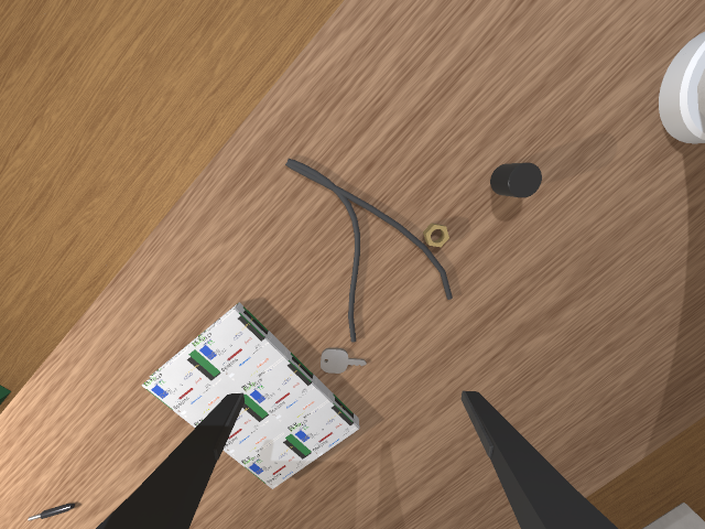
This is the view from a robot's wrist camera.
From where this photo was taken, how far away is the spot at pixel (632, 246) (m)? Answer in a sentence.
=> The spot at pixel (632, 246) sits about 0.303 m away.
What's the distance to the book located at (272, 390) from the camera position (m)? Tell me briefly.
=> 0.311 m.
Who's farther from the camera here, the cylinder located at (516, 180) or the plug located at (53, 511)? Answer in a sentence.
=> The plug sits farther back.
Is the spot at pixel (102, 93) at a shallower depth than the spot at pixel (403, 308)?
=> no
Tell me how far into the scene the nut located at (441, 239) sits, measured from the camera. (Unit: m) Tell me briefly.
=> 0.284 m, roughly.
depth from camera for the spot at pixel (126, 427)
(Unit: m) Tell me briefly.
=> Roughly 0.332 m from the viewpoint.
